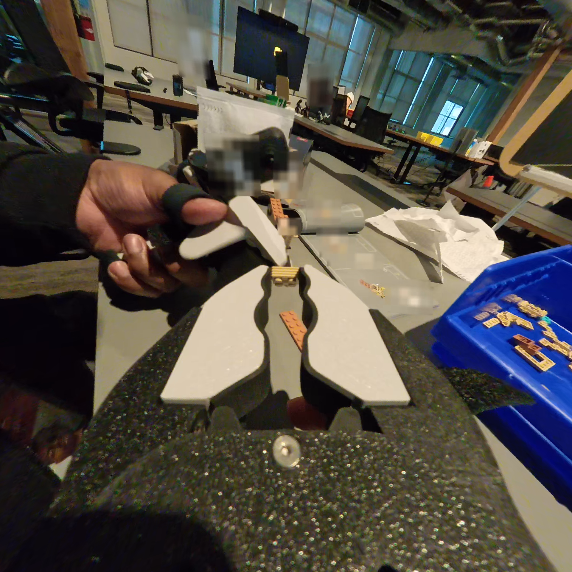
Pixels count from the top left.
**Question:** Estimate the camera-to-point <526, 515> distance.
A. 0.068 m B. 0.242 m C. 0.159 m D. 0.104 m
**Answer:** C. 0.159 m

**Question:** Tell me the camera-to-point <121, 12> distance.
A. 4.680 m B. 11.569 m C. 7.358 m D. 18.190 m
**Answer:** A. 4.680 m

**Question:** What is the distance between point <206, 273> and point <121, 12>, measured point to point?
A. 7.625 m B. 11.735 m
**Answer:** A. 7.625 m

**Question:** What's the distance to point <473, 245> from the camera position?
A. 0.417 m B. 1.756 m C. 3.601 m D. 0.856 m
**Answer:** A. 0.417 m

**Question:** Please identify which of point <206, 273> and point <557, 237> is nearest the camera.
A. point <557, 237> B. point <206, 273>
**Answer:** B. point <206, 273>

